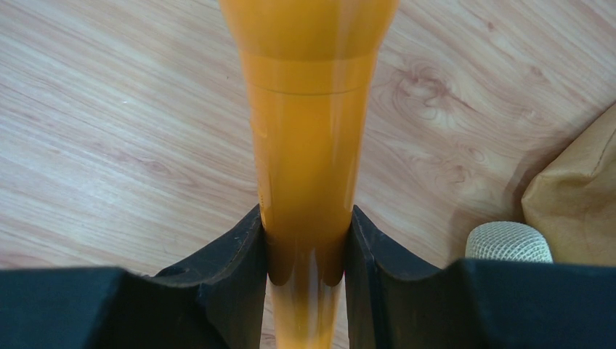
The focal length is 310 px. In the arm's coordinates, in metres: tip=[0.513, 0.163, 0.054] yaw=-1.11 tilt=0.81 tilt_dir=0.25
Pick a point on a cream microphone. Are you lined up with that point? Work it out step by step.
Cream microphone: pixel (501, 240)
Going straight down, the gripper lands at: (292, 210)
Gap right in the picture ≈ 0.121 m
Gap up in the picture ≈ -0.024 m
Picture right, in the arm's axes = (cos(yaw), sin(yaw)) = (cos(-1.11), sin(-1.11)) = (0.445, -0.896)
Picture up, in the arm's axes = (-sin(yaw), cos(yaw)) = (0.896, 0.445)
Move = gap right * picture right + gap up * picture up = 0.121 * (0.445, -0.896) + (-0.024) * (0.896, 0.445) = (0.032, -0.119) m
Target = tip + move = (0.513, 0.163) + (0.032, -0.119) = (0.545, 0.044) m
Length of the move = sqrt(0.032^2 + (-0.119)^2) = 0.123 m
Lined up (within 0.02 m)? 0.123 >= 0.02, so no
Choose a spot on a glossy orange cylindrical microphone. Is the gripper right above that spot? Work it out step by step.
Glossy orange cylindrical microphone: pixel (309, 40)
Going straight down, the gripper lands at: (292, 210)
Gap right in the picture ≈ -0.009 m, after correcting for the viewing angle (in raw pixels, the point is right of the landing spot)
Gap up in the picture ≈ 0.054 m
Picture right, in the arm's axes = (cos(yaw), sin(yaw)) = (cos(-1.11), sin(-1.11)) = (0.445, -0.896)
Picture up, in the arm's axes = (-sin(yaw), cos(yaw)) = (0.896, 0.445)
Move = gap right * picture right + gap up * picture up = -0.009 * (0.445, -0.896) + 0.054 * (0.896, 0.445) = (0.044, 0.032) m
Target = tip + move = (0.513, 0.163) + (0.044, 0.032) = (0.557, 0.195) m
Length of the move = sqrt(0.044^2 + 0.032^2) = 0.054 m
Lined up (within 0.02 m)? 0.054 >= 0.02, so no
